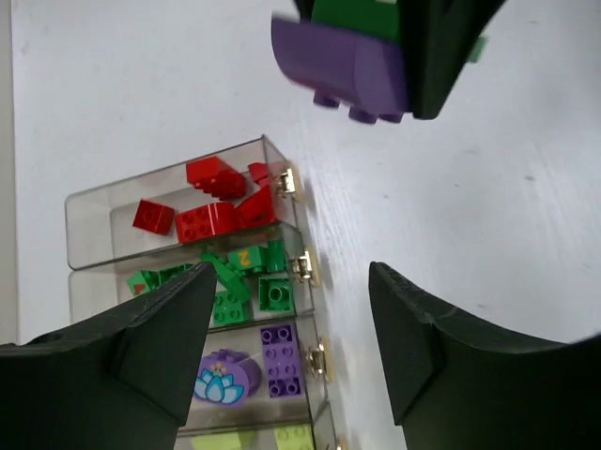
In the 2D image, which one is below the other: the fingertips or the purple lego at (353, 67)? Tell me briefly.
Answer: In the 2D image, the fingertips are below the purple lego at (353, 67).
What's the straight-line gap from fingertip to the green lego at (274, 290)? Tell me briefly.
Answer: Around 20.0 cm, I'd say.
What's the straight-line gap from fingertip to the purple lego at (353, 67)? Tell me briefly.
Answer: Around 8.2 cm, I'd say.
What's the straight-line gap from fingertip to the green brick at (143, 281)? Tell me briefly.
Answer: Around 26.8 cm, I'd say.
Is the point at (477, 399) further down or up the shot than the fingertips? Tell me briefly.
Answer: In the shot, the point at (477, 399) appears further down.
